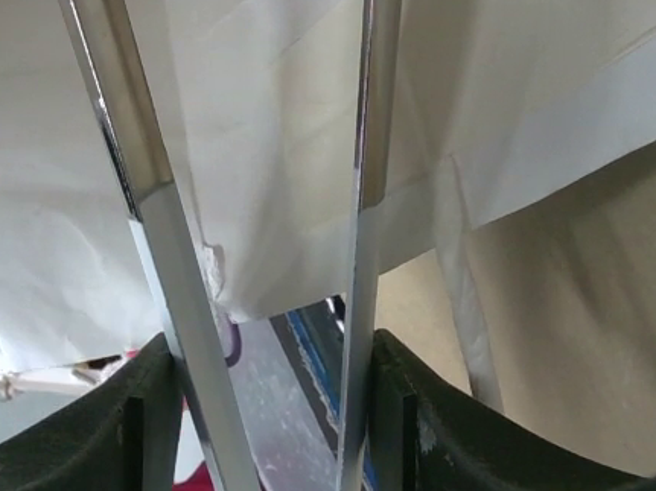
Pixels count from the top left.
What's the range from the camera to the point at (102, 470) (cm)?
7.4 cm
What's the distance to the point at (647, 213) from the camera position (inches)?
4.4 in
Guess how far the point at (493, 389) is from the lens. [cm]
17.5 cm
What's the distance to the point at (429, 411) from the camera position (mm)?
94 mm
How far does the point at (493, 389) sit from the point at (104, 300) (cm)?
10.2 cm
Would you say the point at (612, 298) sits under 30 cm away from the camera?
yep
